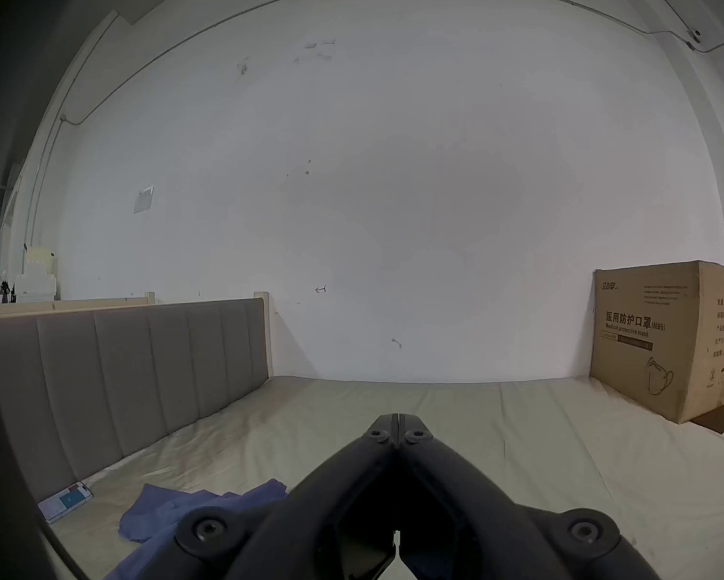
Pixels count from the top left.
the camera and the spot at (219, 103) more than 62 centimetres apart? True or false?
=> true
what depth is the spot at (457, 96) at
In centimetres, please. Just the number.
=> 106.6
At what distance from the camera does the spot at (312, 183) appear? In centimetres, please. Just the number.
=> 120.9
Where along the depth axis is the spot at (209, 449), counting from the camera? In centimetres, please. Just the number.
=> 54.9
